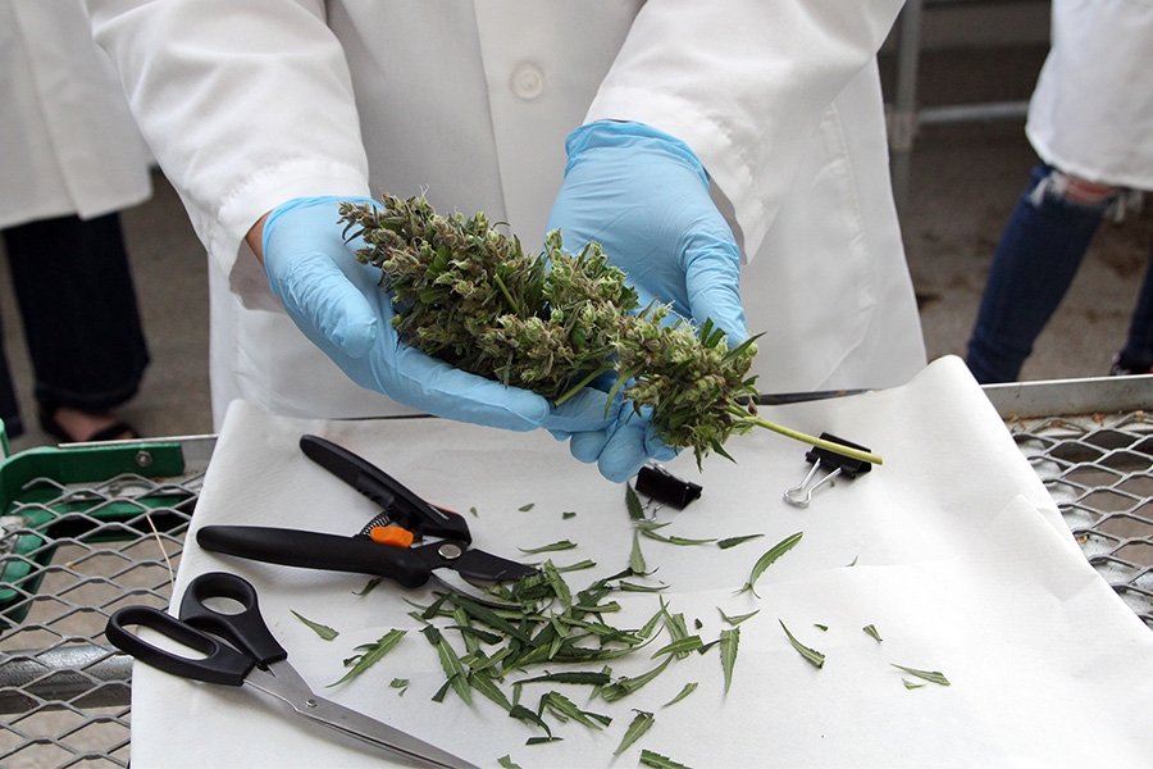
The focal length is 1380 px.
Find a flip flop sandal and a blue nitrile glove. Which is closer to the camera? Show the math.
Flip flop sandal: pixel (94, 438), depth ≈ 161.9 cm
Blue nitrile glove: pixel (648, 246), depth ≈ 79.7 cm
Compare the depths: 79.7 < 161.9
Answer: blue nitrile glove
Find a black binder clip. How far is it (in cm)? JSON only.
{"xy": [830, 469], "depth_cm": 80.8}
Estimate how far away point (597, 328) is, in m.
0.689
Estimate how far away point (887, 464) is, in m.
0.808
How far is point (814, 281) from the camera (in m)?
0.955
